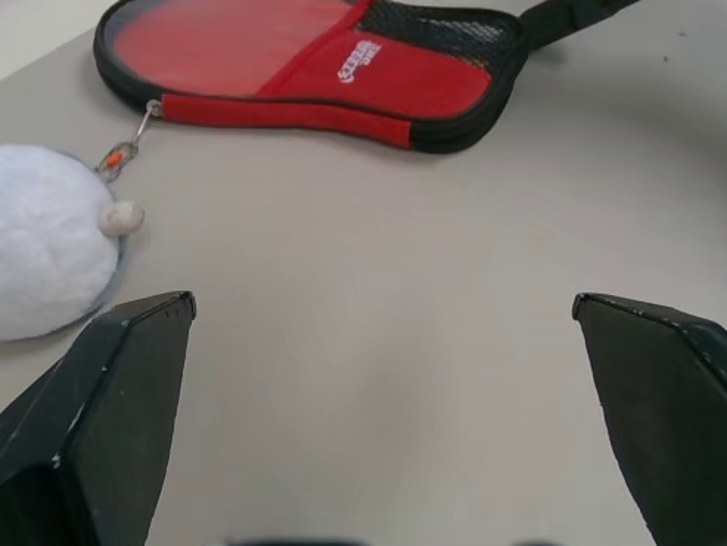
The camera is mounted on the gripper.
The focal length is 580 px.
(1) Out of the case at pixel [295, 52] and point [413, 109], which one is the farther away?
Solution: The case at pixel [295, 52].
(2) Is point [208, 106] in excess of 10 centimetres from the lens?
Solution: Yes.
(3) What's the camera's distance to point [103, 188]?
Solution: 23.1 centimetres.
(4) which is nearer, point [260, 112] or point [137, 340]
Solution: Point [137, 340].
